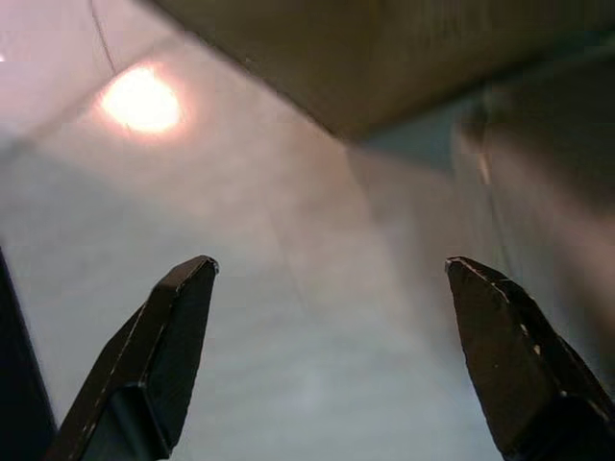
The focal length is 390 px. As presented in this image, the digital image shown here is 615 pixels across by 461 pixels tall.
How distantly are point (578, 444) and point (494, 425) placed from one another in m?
0.019

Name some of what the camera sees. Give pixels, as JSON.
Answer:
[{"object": "floor", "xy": [288, 317]}]

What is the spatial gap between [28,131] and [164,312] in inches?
39.73

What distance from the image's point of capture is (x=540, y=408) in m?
0.069

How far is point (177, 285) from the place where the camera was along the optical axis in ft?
0.284

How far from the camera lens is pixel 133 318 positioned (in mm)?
78

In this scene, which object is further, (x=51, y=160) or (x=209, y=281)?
(x=51, y=160)

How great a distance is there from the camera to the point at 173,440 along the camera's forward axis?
0.259 ft

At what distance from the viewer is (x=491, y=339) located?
87 millimetres

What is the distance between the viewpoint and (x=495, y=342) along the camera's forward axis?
3.33 inches

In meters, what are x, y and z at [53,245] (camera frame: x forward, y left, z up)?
(0.843, 0.553, -0.032)

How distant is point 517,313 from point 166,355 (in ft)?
0.226

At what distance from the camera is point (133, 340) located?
0.073 metres

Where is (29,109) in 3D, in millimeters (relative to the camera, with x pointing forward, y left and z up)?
(860, 616, 265)

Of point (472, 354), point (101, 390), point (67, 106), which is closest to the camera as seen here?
point (101, 390)

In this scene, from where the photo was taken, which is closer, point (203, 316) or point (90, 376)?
point (90, 376)

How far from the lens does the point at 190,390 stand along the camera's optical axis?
0.286ft
